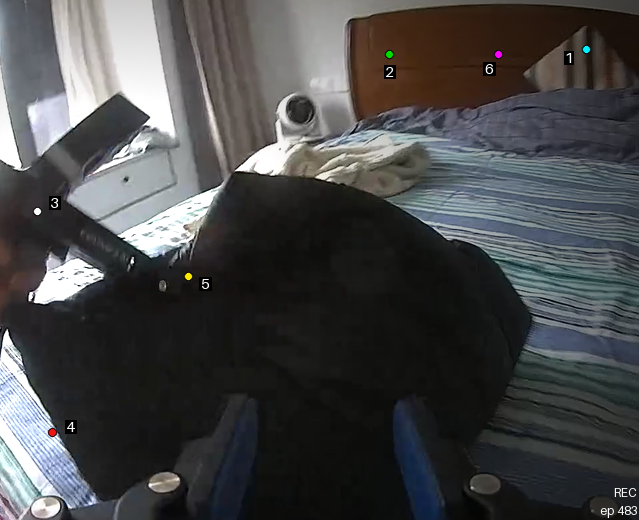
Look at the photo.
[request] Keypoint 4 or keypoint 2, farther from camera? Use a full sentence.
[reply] Checking keypoint 4 against keypoint 2, the farther from the camera turns out to be keypoint 2.
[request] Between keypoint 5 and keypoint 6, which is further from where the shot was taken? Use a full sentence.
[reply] Out of keypoint 6 and keypoint 5, the one further from the camera is keypoint 6.
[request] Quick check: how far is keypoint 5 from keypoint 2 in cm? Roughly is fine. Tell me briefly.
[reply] From keypoint 5 to keypoint 2 it is 184 centimeters.
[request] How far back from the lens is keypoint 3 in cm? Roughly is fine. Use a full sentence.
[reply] The distance from the camera to keypoint 3 comes out to 17 centimeters.
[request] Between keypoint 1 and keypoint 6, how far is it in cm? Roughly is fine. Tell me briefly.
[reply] As the crow flies, keypoint 6 to keypoint 1 is 39 centimeters.
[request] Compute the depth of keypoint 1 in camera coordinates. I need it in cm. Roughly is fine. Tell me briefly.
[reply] By my estimate, keypoint 1 is 119 centimeters from the camera.
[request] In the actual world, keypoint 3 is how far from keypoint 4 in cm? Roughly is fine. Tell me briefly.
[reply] The 3D distance between keypoint 3 and keypoint 4 comes to 28 centimeters.
